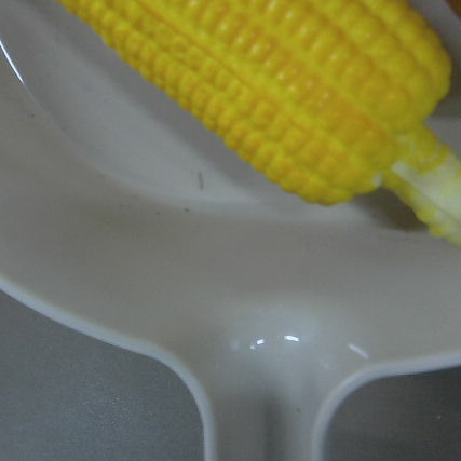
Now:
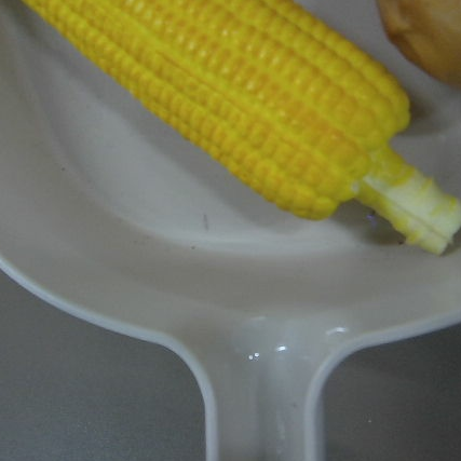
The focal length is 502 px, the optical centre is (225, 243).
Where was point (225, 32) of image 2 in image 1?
out of view
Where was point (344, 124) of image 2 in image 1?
moved
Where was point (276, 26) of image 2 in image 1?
out of view
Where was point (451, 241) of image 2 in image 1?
moved
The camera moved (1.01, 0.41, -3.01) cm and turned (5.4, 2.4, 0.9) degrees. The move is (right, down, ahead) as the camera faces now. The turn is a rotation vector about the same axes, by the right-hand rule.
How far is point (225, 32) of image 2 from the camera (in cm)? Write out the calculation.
Match in image 1: out of view, so can't triangulate
Depth ≈ 14.4 cm
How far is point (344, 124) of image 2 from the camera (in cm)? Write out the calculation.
Match in image 1: it moved, so can't triangulate
Depth ≈ 13.8 cm
